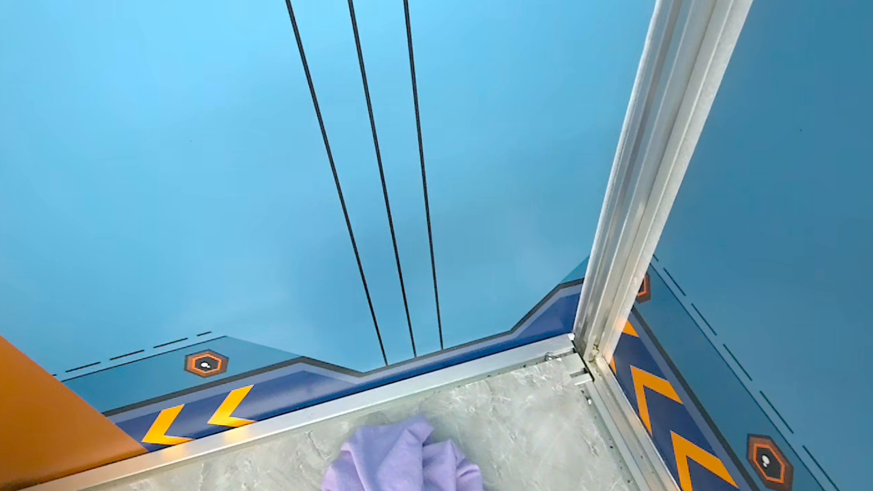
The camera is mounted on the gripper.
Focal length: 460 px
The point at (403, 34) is 37.3 centimeters above the floor.
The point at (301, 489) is 0.0 centimeters above the floor.
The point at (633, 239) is 16.3 centimeters above the floor.
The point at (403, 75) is 34.8 centimeters above the floor.
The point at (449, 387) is 0.0 centimeters above the floor.
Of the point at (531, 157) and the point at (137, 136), the point at (531, 157) is lower.
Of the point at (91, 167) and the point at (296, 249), the point at (296, 249) is lower.
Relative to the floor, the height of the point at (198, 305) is 19.1 centimeters.
